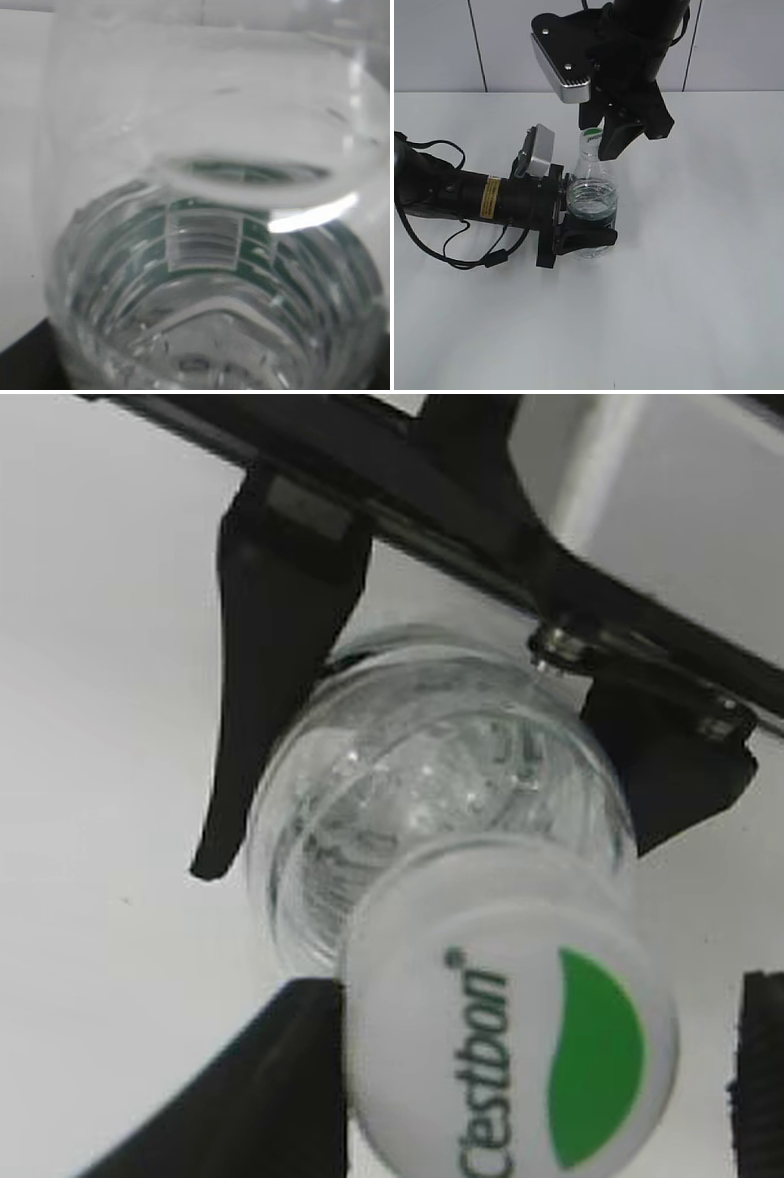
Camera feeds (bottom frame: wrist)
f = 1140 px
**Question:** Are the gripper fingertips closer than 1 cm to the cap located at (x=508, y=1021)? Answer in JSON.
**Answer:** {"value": false}

